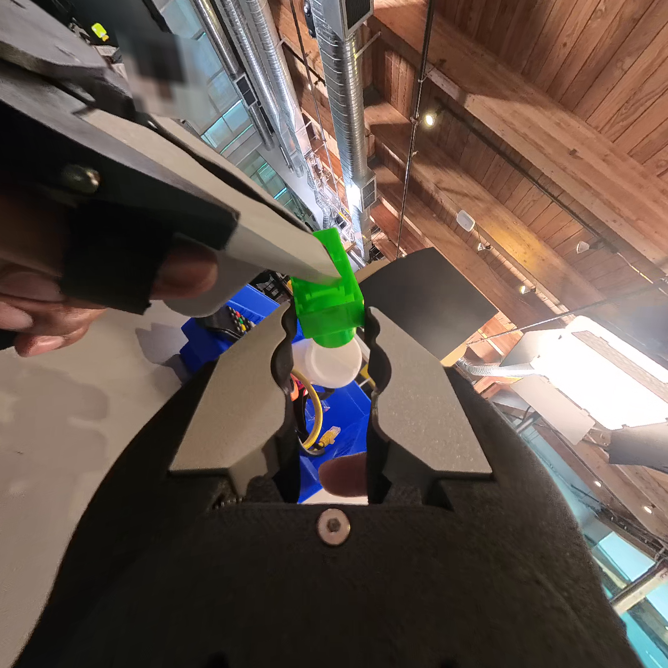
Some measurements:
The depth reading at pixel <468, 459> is 0.066 meters.
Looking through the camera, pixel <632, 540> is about 4.720 meters away.
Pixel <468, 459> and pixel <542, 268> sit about 4.042 meters from each other.
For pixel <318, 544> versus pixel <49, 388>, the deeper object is pixel <49, 388>.
